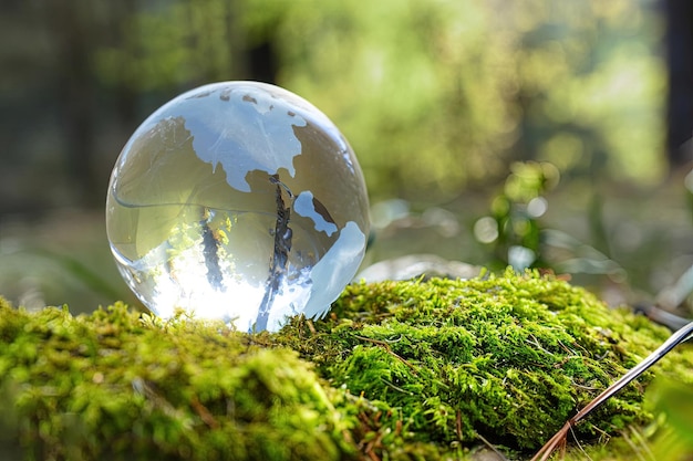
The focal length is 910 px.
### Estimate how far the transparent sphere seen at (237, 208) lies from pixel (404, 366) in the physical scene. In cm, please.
That's roughly 5.1 cm.

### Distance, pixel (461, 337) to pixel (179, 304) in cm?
roughly 6.5 cm

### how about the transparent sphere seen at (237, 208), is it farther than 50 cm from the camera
nope

